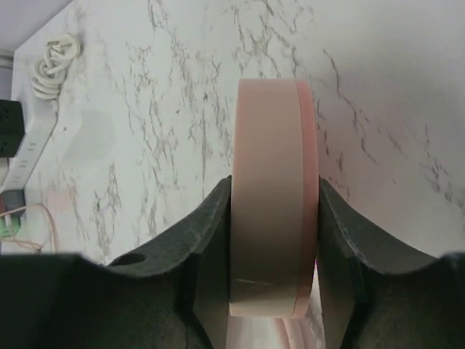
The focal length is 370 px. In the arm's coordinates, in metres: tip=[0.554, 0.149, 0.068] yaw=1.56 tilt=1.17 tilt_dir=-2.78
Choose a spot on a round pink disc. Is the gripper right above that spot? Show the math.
Round pink disc: pixel (268, 210)
Going straight down, the gripper lands at: (346, 188)
Error right in the picture ≈ 0.018 m, after correcting for the viewing angle (in raw pixels, the point is left of the landing spot)
Error up in the picture ≈ -0.009 m
Picture right, in the arm's axes = (cos(yaw), sin(yaw)) = (cos(1.56), sin(1.56)) = (0.011, 1.000)
Picture up, in the arm's axes = (-sin(yaw), cos(yaw)) = (-1.000, 0.011)
Move = error right * picture right + error up * picture up = 0.018 * (0.011, 1.000) + (-0.009) * (-1.000, 0.011) = (0.009, 0.018) m
New position = tip + move = (0.554, 0.149) + (0.009, 0.018) = (0.563, 0.167) m
Distance to move = sqrt(0.009^2 + 0.018^2) = 0.02012 m
Lined up (within 0.02 m)? 0.02012 >= 0.02, so no
